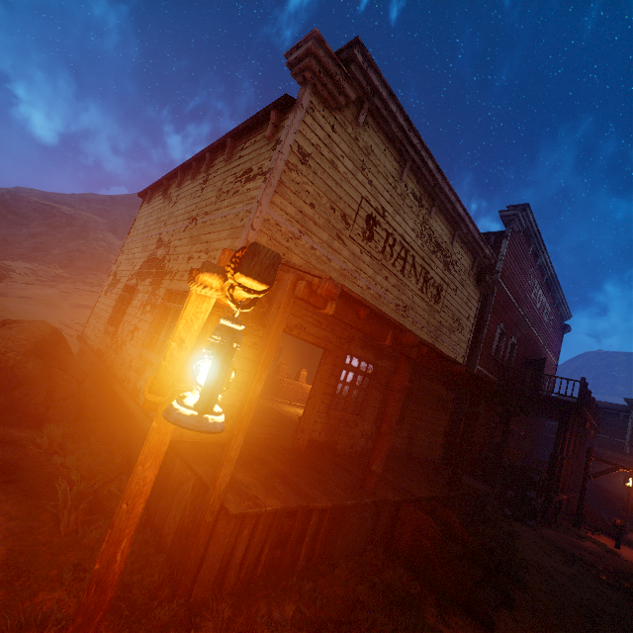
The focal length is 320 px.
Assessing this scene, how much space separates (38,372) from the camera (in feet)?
20.0

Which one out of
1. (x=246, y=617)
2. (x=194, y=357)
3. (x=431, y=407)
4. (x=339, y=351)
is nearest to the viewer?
(x=194, y=357)

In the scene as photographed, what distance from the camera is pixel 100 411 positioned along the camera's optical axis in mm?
7477

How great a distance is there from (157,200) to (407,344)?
1050 centimetres

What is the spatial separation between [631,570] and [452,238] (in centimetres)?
1194

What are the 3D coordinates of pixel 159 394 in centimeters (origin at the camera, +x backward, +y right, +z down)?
(-228, -113, 56)

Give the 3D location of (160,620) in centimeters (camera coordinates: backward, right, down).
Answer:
(-294, -145, 283)

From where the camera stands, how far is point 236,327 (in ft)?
4.13

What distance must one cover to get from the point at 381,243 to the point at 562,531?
13.1 metres

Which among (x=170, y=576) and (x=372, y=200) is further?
(x=372, y=200)

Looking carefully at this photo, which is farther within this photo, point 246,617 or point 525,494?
point 525,494

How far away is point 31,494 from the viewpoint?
4.11 m

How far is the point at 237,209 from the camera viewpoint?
598cm

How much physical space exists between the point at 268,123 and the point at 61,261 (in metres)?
30.0

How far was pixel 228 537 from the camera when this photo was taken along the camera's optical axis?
3492mm

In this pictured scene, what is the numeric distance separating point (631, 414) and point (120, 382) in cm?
3231

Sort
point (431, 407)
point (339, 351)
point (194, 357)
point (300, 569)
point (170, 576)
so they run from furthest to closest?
point (431, 407)
point (339, 351)
point (300, 569)
point (170, 576)
point (194, 357)

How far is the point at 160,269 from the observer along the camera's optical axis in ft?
26.3

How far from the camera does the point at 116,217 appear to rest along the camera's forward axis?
4338 cm

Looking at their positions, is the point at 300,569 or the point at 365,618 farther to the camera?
the point at 300,569

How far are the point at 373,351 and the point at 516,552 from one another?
5.67 metres

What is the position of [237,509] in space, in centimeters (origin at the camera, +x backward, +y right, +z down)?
(-346, -86, 212)

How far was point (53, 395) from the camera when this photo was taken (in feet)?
20.9
